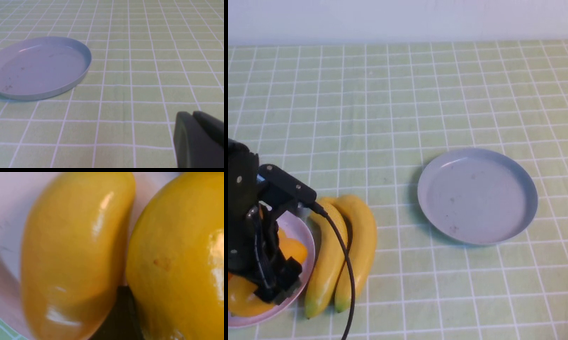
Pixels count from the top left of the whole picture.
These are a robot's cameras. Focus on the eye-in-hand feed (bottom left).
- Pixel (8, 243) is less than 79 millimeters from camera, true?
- no
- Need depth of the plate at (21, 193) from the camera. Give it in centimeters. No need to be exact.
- 15 centimeters
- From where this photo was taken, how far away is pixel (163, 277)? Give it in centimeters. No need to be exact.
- 8 centimeters
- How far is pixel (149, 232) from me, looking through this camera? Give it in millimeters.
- 91 millimeters
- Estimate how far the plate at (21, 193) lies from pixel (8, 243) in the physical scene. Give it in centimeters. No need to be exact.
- 4 centimeters
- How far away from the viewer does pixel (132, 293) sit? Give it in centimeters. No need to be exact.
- 10 centimeters
